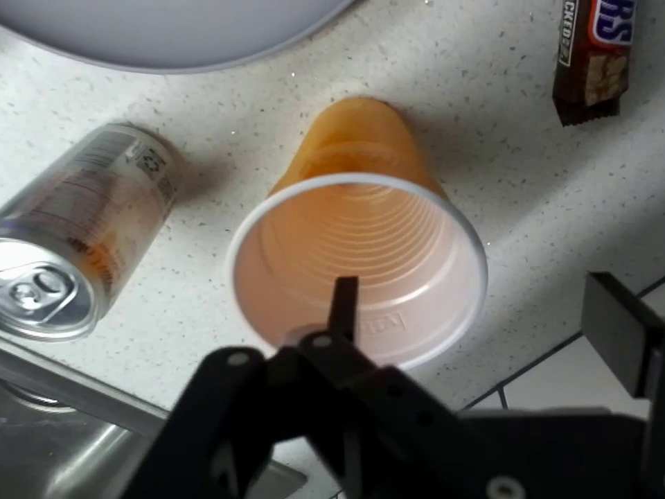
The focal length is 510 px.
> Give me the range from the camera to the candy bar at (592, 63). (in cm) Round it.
approx. 22 cm
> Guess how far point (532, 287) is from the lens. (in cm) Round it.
approx. 33 cm
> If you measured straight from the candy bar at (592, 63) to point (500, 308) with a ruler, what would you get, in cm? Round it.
approx. 17 cm
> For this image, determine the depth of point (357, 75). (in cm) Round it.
approx. 25 cm
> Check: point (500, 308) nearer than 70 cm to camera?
yes
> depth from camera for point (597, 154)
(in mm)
approx. 269 mm
